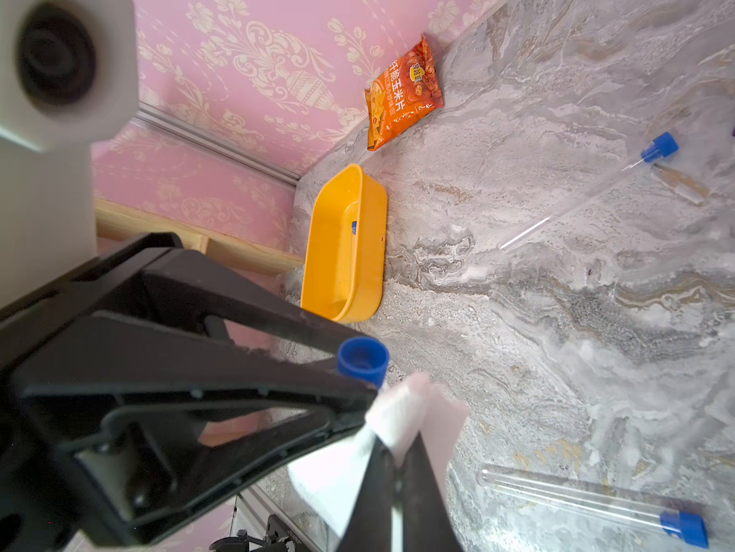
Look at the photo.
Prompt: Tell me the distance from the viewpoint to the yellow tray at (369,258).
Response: 0.461 m

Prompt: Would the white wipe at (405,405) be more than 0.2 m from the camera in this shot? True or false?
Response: false

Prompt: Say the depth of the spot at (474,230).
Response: 0.363 m

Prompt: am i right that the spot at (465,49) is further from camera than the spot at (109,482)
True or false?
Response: true

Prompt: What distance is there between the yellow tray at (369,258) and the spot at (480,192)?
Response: 0.179 m

